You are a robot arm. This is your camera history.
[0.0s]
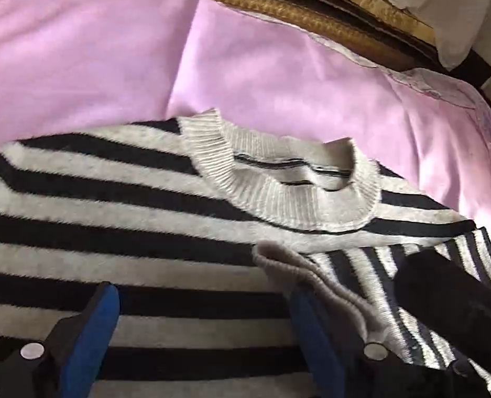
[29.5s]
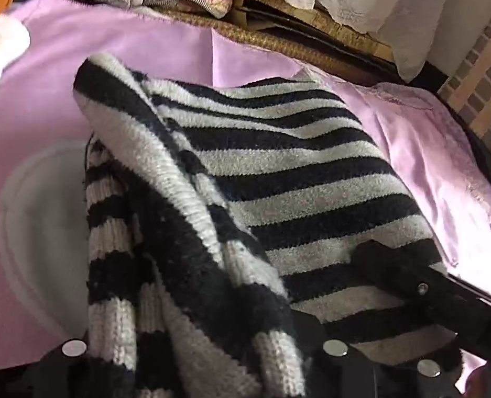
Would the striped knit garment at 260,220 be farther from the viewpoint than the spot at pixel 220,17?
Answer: no
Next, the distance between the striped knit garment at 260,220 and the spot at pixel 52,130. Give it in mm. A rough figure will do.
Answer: 162
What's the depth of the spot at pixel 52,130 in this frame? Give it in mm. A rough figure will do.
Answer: 196
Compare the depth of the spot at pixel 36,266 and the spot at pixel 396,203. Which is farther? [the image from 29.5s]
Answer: spot at pixel 396,203
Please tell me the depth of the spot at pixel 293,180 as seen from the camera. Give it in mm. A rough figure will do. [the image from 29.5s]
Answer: 158
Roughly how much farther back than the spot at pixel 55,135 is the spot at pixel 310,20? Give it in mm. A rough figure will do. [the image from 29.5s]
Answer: 386
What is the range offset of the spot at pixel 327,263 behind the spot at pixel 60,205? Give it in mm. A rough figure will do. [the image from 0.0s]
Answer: 41
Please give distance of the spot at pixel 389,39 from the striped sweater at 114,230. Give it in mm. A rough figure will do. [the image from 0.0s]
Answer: 625
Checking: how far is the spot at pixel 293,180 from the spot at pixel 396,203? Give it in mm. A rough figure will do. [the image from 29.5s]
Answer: 57
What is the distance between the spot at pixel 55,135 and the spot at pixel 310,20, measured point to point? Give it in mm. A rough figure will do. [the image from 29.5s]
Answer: 569
